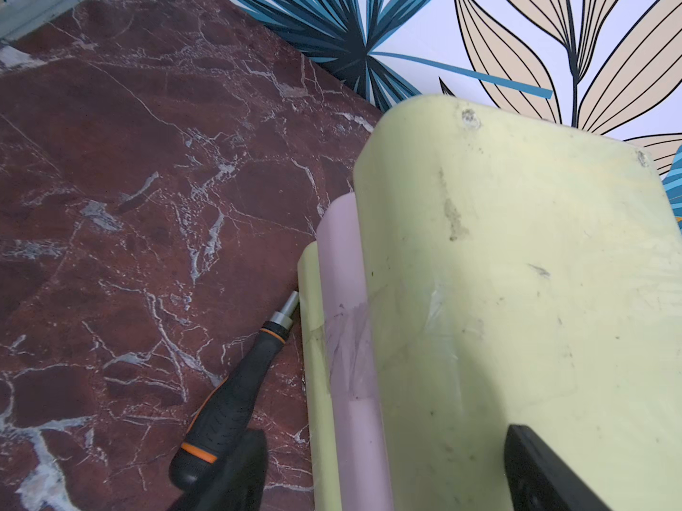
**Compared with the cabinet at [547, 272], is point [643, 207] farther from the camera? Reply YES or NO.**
YES

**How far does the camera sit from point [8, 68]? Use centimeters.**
Around 31.6 cm.

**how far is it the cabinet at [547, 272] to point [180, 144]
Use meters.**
0.342 m

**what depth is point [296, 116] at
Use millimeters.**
About 394 mm.

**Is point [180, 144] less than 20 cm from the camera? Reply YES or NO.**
NO

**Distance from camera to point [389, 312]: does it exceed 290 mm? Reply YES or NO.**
NO

